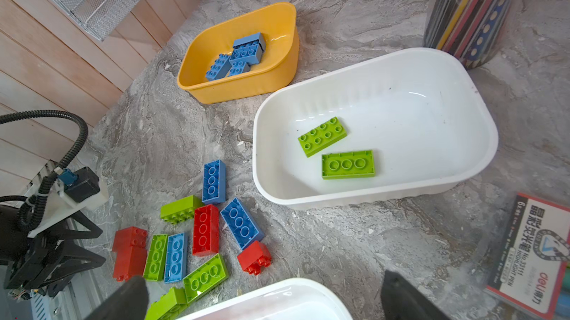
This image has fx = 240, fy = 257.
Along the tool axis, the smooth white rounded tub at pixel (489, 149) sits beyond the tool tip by 0.124m.
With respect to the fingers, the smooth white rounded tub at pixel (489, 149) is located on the right.
